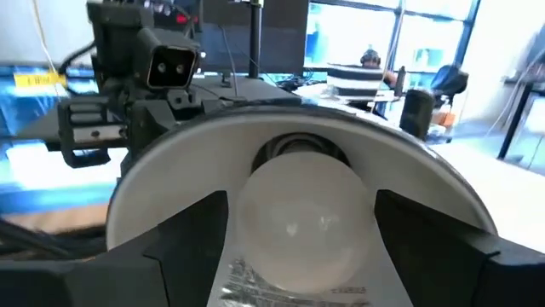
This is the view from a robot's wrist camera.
The point at [400, 36] has a depth from the camera of 330.9 centimetres.
Looking through the camera, the white lightbulb at [297, 223] is about 11.9 centimetres away.
Between the point at [530, 199] and the white lightbulb at [297, 223], the distance is 98.1 centimetres.
In camera coordinates, the point at [530, 199] has a depth of 78.4 centimetres.
